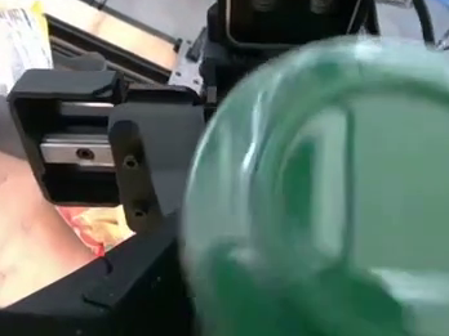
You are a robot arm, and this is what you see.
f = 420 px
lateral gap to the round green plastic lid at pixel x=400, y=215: right by 1.3 cm
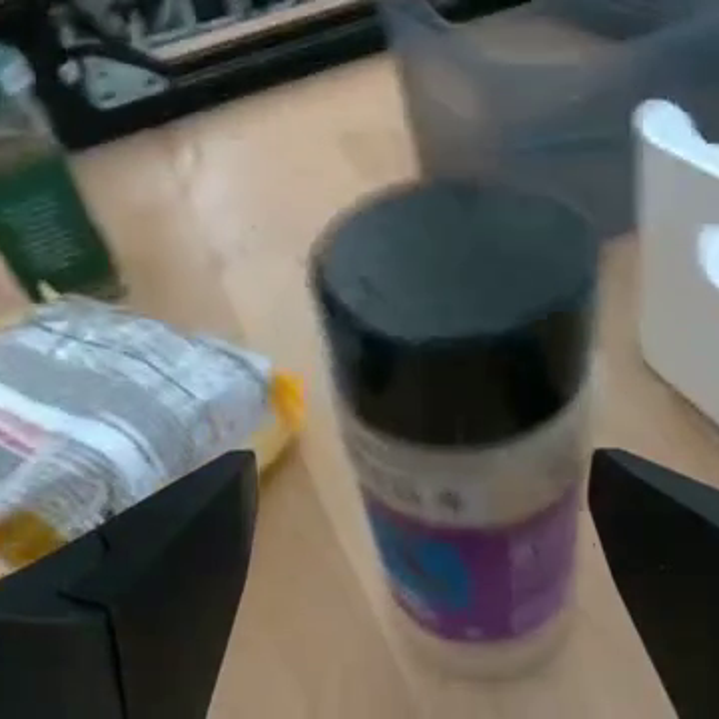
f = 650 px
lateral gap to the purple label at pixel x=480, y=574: right by 1.2 cm
